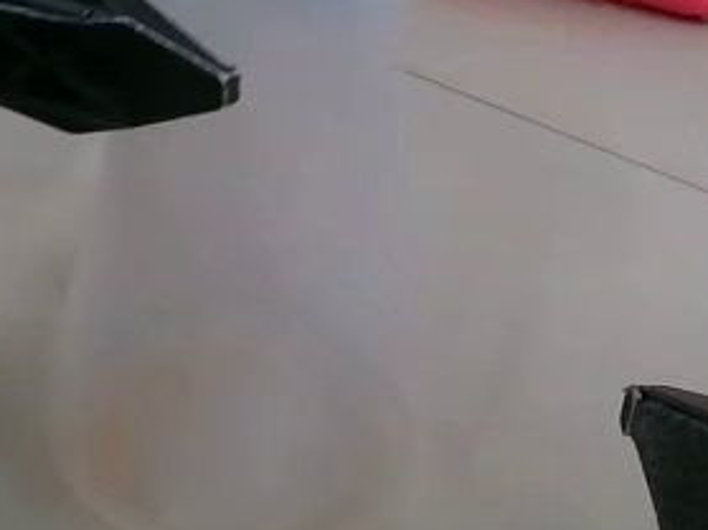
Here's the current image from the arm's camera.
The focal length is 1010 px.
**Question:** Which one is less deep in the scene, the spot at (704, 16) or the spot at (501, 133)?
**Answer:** The spot at (501, 133)

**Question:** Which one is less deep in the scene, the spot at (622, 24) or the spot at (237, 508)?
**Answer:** The spot at (237, 508)

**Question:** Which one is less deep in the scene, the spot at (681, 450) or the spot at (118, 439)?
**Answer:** The spot at (681, 450)

